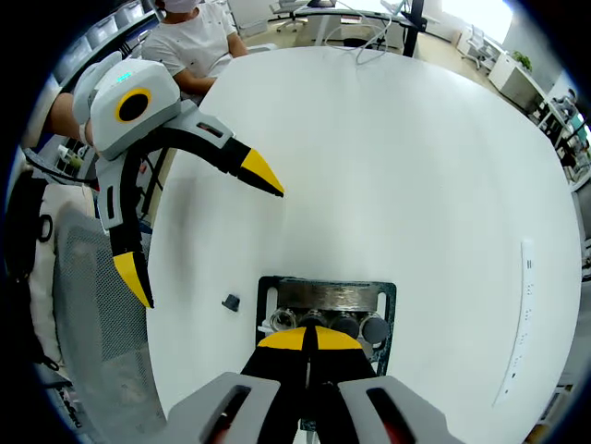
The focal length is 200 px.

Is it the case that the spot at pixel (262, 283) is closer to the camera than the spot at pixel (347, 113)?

yes

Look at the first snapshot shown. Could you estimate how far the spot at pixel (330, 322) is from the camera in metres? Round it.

0.13 m

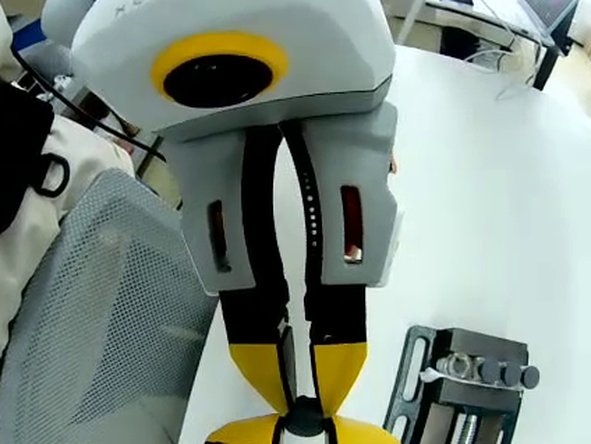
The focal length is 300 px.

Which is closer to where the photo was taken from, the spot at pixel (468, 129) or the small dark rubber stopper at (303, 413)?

the small dark rubber stopper at (303, 413)

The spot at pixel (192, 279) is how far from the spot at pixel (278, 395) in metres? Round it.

0.21 m

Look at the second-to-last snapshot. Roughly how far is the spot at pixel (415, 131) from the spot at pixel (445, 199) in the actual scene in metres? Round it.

0.11 m

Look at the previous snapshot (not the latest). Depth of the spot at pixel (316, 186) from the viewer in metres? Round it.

0.21 m

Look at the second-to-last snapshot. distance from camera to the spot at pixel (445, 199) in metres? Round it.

0.19 m

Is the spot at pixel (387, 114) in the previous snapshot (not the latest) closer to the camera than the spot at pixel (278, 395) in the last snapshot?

no

